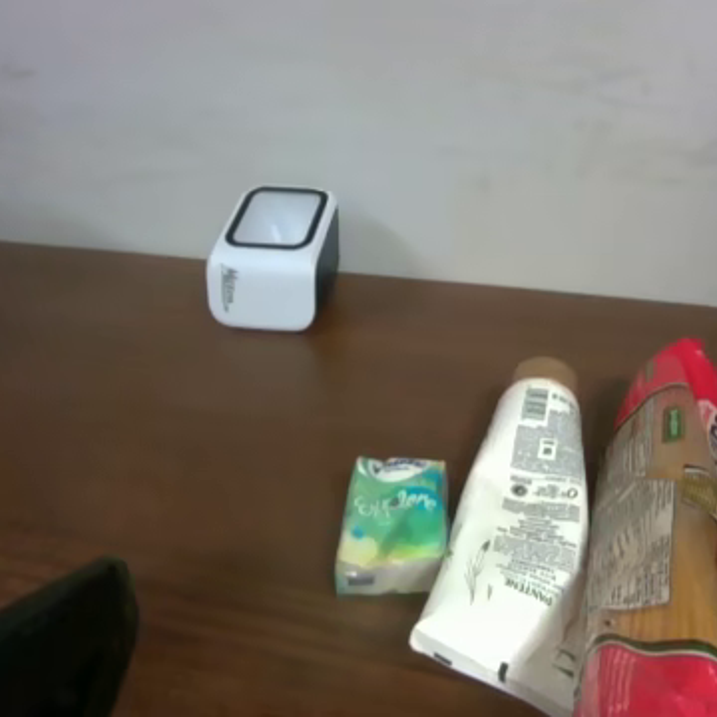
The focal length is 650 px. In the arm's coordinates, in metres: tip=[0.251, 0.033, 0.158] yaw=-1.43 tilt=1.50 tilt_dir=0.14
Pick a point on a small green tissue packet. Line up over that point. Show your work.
Small green tissue packet: at (395, 522)
Spot straight below the gripper: below the image
Error right in the image ~ -0.024 m
Error up in the image ~ 0.162 m
Image right, in the arm's axes = (cos(yaw), sin(yaw)) = (cos(-1.43), sin(-1.43)) = (0.140, -0.990)
Image up, in the arm's axes = (-sin(yaw), cos(yaw)) = (0.990, 0.140)
Move = error right * image right + error up * image up = -0.024 * (0.140, -0.990) + 0.162 * (0.990, 0.140) = (0.157, 0.046) m
New position = tip + move = (0.251, 0.033) + (0.157, 0.046) = (0.408, 0.079) m
Length of the move = sqrt(0.157**2 + 0.046**2) = 0.164 m
Lined up already (within 0.02 m)? 0.164 >= 0.02, so no
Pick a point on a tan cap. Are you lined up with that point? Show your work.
Tan cap: at (548, 371)
Spot straight below the gripper: below the image
Error right in the image ~ 0.060 m
Error up in the image ~ 0.272 m
Image right, in the arm's axes = (cos(yaw), sin(yaw)) = (cos(-1.43), sin(-1.43)) = (0.140, -0.990)
Image up, in the arm's axes = (-sin(yaw), cos(yaw)) = (0.990, 0.140)
Move = error right * image right + error up * image up = 0.060 * (0.140, -0.990) + 0.272 * (0.990, 0.140) = (0.278, -0.021) m
New position = tip + move = (0.251, 0.033) + (0.278, -0.021) = (0.529, 0.012) m
Length of the move = sqrt(0.278**2 + (-0.021)**2) = 0.279 m
Lined up (within 0.02 m)? 0.279 >= 0.02, so no
